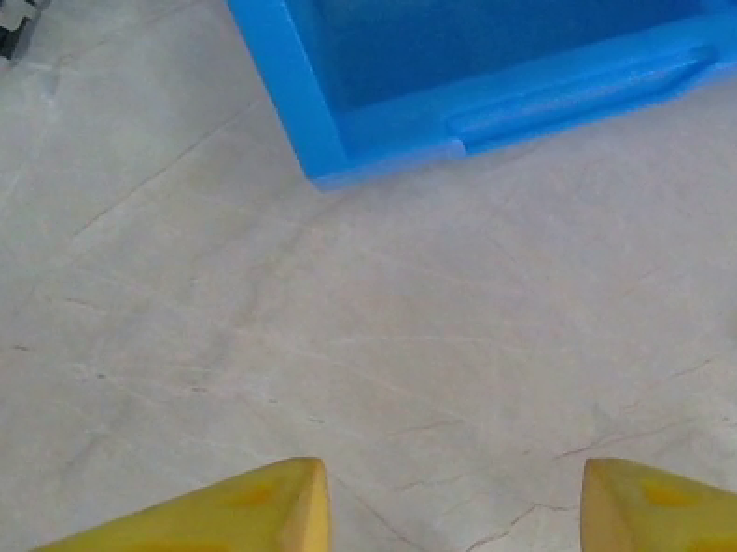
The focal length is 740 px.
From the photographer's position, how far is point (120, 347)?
250mm

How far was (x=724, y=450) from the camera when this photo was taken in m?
0.233

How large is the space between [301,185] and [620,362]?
0.120m

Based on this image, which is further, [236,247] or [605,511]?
[236,247]

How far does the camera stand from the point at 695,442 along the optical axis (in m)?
0.234

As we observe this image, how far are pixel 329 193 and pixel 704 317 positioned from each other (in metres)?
0.131

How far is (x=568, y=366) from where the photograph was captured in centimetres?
23.8

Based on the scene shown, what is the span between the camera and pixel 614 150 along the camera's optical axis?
0.237 meters

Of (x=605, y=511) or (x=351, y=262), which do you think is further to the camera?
(x=351, y=262)

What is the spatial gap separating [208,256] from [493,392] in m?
0.104

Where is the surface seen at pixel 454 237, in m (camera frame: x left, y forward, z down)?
(-0.029, 0.241, -0.013)

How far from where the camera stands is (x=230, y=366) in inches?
9.71

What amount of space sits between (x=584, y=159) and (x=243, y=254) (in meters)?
0.118

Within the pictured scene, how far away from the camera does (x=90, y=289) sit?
251 millimetres

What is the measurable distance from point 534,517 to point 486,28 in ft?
0.530

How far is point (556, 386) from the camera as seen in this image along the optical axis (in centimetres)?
23.8

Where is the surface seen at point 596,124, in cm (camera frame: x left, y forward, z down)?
(-7.6, 23.7, -5.1)

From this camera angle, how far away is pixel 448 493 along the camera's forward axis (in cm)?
24.0

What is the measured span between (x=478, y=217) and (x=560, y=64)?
67mm

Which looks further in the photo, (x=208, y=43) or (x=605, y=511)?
(x=208, y=43)

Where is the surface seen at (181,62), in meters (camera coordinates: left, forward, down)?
(0.062, 0.249, -0.072)
